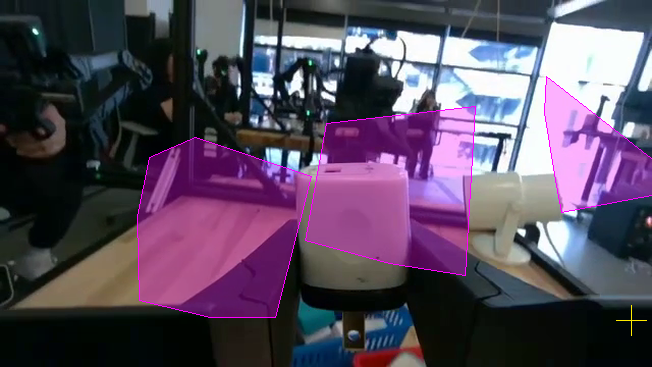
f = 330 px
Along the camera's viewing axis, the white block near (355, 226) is 8.6 cm out.
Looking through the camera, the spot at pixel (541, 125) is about 396.7 cm away.
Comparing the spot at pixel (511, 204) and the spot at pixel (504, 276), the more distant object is the spot at pixel (511, 204).
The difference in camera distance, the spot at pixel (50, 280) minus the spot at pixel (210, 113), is -29.7 cm.
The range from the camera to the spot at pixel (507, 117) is 402.8 cm.
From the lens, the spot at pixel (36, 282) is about 39.9 cm away.
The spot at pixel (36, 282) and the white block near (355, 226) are 48.9 cm apart.
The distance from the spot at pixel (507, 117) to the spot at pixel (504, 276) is 460.2 cm.
